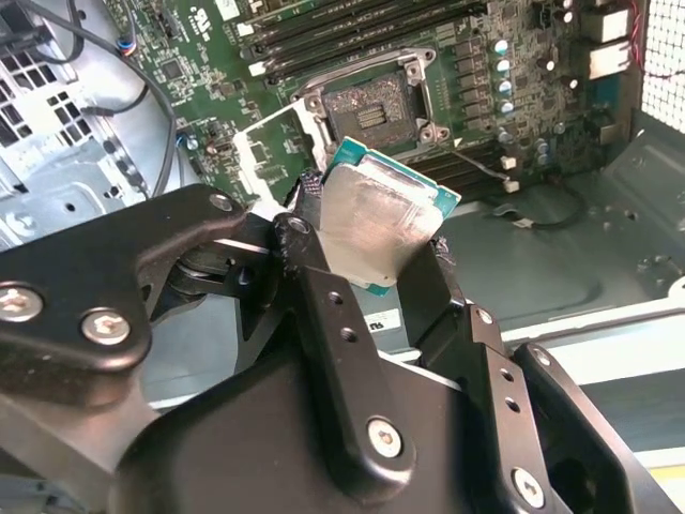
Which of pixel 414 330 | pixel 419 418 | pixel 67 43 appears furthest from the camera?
pixel 67 43

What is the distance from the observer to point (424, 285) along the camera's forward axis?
14.0 centimetres

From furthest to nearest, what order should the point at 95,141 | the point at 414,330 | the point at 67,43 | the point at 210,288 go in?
the point at 67,43 > the point at 95,141 > the point at 414,330 > the point at 210,288

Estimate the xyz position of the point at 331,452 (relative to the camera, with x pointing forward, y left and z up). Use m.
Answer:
(0.061, 0.001, -0.028)

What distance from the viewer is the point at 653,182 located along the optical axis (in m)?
0.238

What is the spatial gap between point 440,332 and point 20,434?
98mm

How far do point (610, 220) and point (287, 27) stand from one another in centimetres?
24.1

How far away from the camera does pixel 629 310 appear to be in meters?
0.212

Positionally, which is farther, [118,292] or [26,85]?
[26,85]

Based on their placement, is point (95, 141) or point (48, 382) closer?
point (48, 382)

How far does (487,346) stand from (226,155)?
0.897 ft

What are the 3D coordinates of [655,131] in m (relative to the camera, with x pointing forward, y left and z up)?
(0.253, -0.190, 0.075)

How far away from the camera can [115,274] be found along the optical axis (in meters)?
0.070

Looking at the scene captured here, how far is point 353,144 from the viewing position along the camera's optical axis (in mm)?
132

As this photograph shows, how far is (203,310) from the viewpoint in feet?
1.133

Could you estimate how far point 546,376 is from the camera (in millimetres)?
104

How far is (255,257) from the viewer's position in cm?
10.7

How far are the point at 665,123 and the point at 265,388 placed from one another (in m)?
0.284

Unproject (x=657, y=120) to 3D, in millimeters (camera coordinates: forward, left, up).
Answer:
(249, -188, 80)

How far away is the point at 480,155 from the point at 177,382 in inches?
10.59

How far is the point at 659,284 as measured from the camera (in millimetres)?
216

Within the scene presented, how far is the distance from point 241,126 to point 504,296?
217mm

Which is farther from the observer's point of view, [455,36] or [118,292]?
[455,36]
